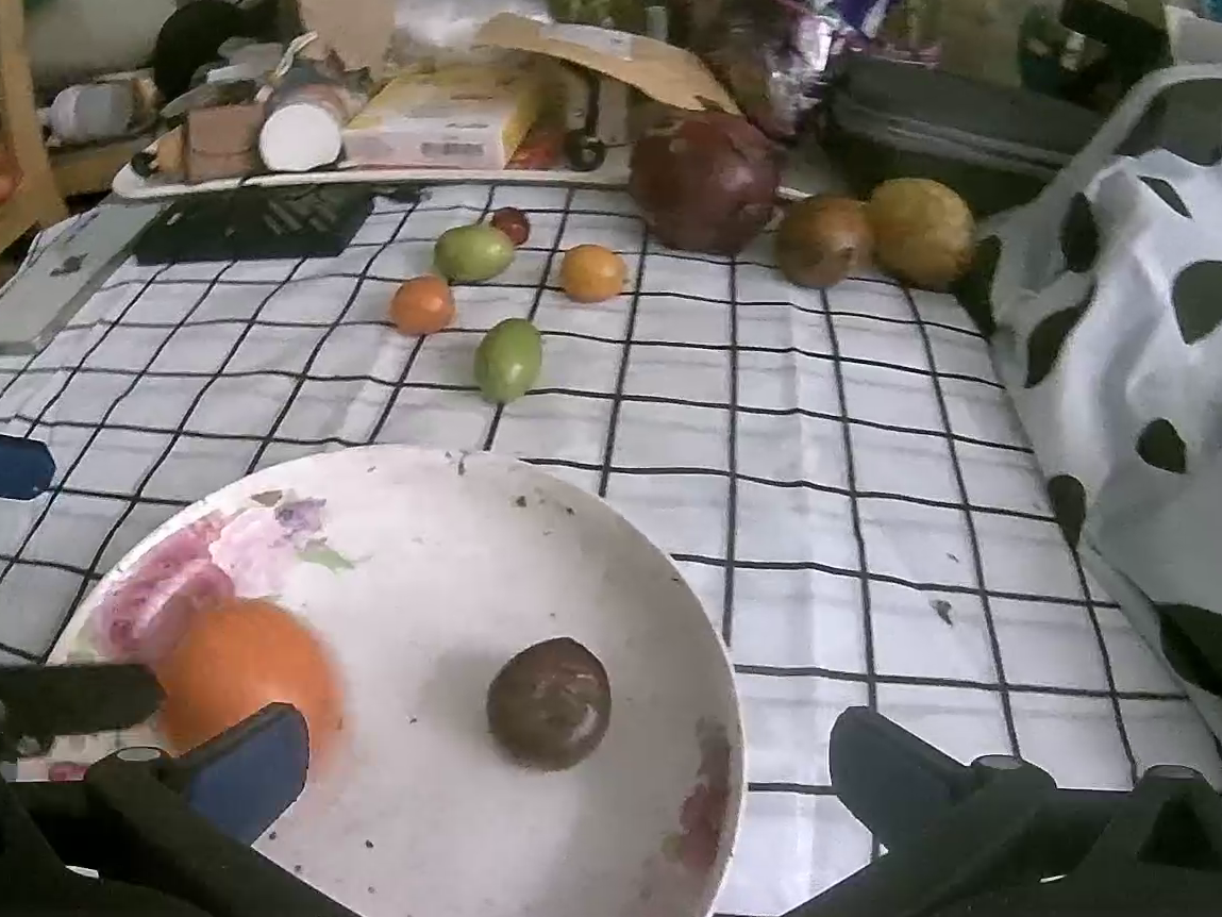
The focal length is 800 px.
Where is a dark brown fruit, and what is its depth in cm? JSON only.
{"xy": [549, 698], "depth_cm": 20.4}
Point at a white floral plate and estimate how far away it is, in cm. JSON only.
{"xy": [431, 564], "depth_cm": 25.2}
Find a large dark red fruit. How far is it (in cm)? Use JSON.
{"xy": [702, 174], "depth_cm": 35.4}
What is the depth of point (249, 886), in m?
0.060
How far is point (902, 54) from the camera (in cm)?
46.7
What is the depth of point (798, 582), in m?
0.254
